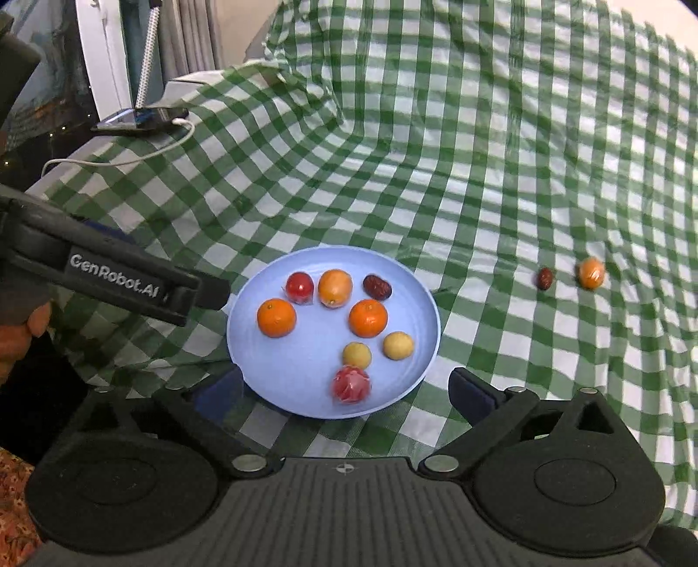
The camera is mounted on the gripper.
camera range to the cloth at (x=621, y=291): 34 cm
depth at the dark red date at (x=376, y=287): 34 cm
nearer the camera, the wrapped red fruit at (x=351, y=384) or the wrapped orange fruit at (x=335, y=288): the wrapped red fruit
